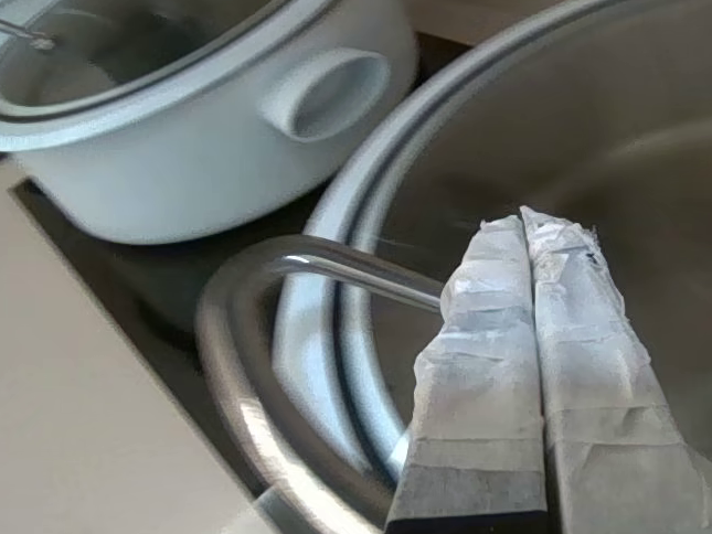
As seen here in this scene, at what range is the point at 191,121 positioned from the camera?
0.464 m

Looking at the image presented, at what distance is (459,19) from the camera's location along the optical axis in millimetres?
585

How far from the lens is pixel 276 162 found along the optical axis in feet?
1.614

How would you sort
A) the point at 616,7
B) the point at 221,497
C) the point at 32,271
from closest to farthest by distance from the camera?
1. the point at 616,7
2. the point at 221,497
3. the point at 32,271

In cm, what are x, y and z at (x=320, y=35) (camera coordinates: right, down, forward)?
(-2.1, -14.7, 46.1)

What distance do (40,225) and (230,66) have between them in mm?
285

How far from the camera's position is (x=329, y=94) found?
1.577ft

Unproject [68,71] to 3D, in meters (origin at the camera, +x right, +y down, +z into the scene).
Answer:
(-0.205, -0.142, 0.554)

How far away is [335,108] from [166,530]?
0.272 metres

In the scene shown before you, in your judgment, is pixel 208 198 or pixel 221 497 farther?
pixel 208 198

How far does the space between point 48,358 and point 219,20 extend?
12.35 inches

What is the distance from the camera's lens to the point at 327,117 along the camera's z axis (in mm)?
474

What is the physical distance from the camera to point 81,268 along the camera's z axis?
0.568 m

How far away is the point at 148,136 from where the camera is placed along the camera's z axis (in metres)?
0.470

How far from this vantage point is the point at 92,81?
0.560 m

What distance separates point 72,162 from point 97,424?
174 millimetres

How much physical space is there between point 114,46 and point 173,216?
176 millimetres

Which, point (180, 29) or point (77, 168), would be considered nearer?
point (77, 168)

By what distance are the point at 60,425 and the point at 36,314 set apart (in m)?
0.124

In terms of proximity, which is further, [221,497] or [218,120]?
[218,120]

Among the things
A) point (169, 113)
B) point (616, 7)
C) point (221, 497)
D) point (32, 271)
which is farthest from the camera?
point (32, 271)

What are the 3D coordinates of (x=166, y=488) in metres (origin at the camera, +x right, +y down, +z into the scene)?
(-0.095, 0.114, 0.382)

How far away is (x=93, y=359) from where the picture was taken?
48.4 cm
